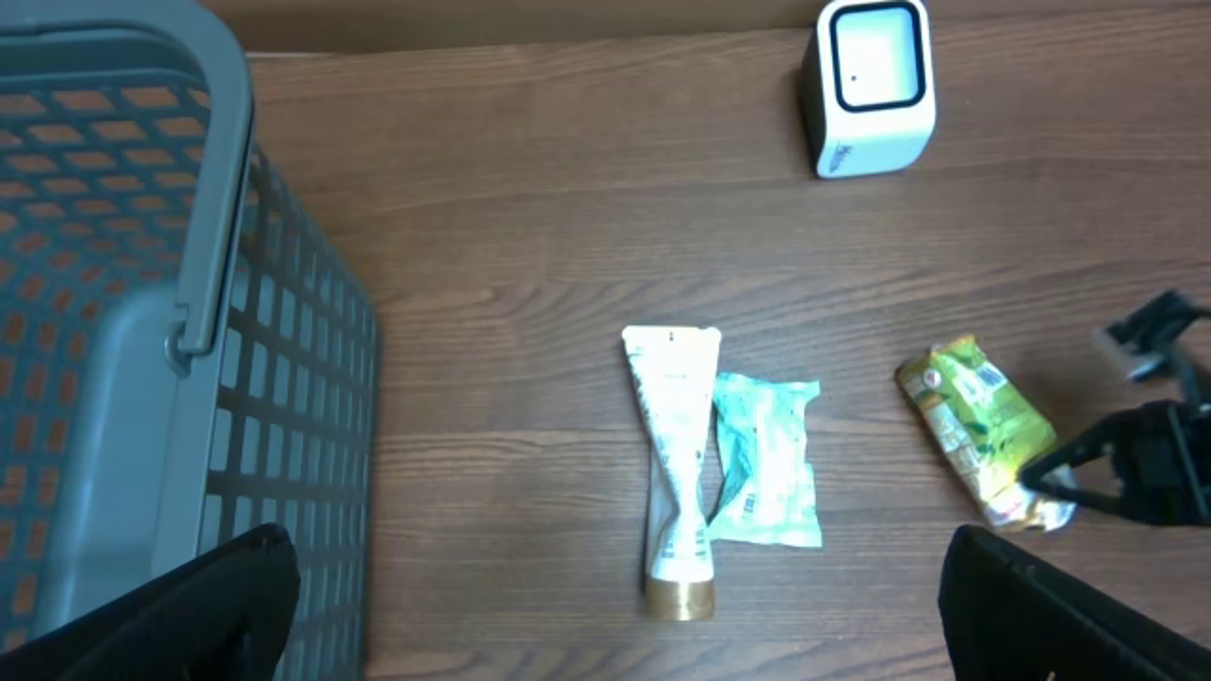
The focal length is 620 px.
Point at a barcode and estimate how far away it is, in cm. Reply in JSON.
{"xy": [990, 375], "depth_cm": 43.7}
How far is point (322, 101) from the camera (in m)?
0.59
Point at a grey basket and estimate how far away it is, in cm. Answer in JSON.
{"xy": [192, 331], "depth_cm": 22.8}
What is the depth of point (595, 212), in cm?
54.3
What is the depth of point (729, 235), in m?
0.53
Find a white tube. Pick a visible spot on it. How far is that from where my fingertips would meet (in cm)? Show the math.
Where the fingertips would meet: pixel (602, 560), depth ~ 9.5 cm
White tube: pixel (670, 350), depth ~ 47.3 cm
Forward = object depth - fingertip depth = 47.3 - 9.5 = 37.8 cm
Right of the fingertips ~ 4.8 cm
Down from the fingertips ~ -2.7 cm
Straight-line distance = sqrt(forward**2 + right**2 + down**2) = sqrt(37.8**2 + 4.8**2 + (-2.7)**2) = 38.2 cm
